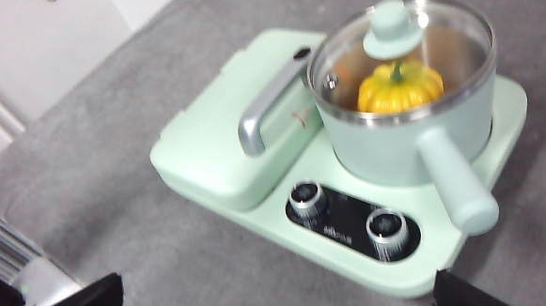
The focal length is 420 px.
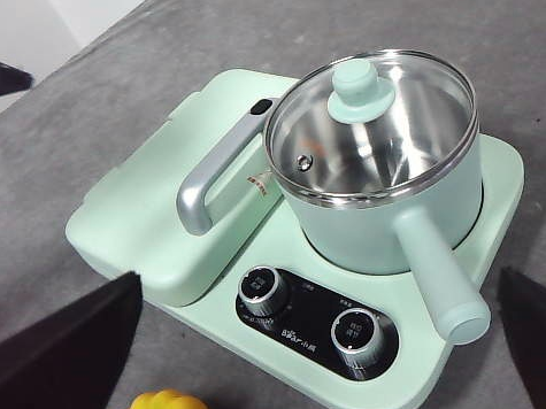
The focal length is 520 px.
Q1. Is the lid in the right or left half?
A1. Right

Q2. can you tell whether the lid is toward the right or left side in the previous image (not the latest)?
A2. Right

